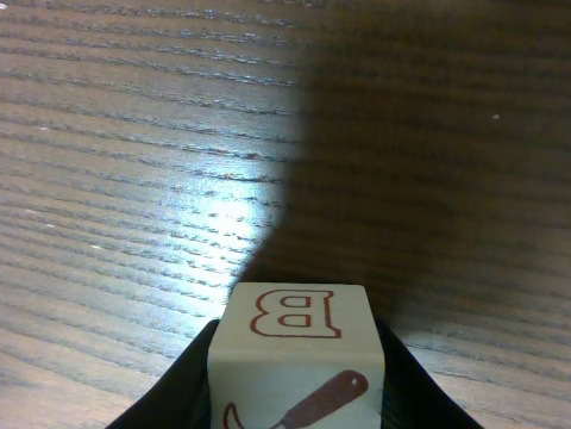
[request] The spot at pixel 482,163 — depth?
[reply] I'd say 75 millimetres.
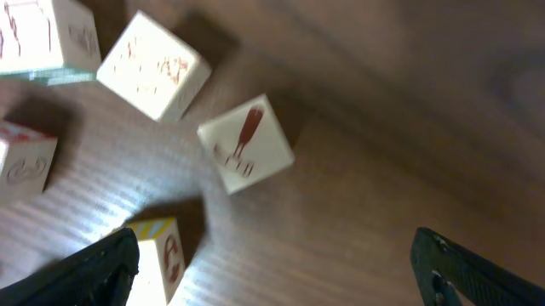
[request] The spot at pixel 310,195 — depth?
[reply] I'd say 144 millimetres.
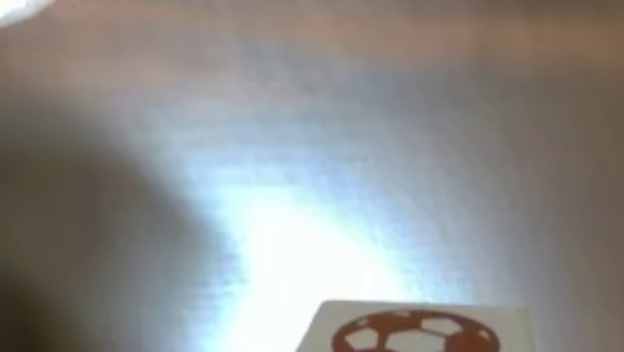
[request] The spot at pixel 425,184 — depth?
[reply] I'd say 208 millimetres.
